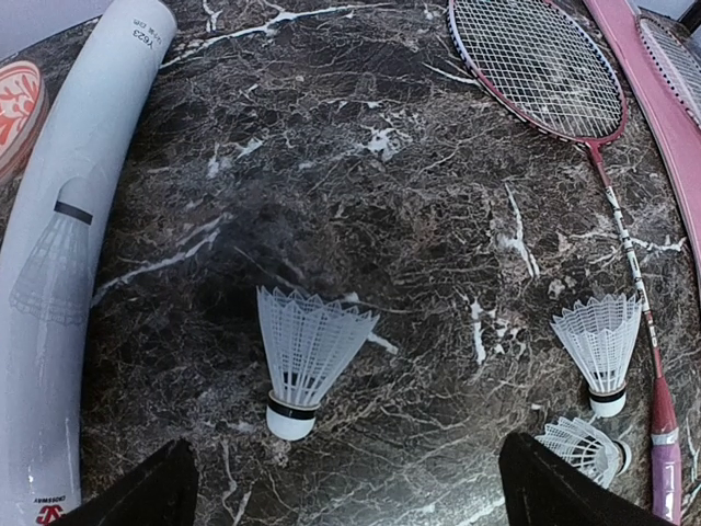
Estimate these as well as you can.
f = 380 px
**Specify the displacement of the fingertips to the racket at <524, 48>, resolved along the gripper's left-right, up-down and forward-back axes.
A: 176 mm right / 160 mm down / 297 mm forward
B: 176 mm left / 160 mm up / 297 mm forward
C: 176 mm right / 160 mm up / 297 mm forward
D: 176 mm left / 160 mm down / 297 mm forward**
C

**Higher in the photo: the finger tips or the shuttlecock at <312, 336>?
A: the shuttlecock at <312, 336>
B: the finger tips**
A

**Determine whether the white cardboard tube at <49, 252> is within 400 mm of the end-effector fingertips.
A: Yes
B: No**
A

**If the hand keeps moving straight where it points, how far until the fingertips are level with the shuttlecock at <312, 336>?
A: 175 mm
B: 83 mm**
B

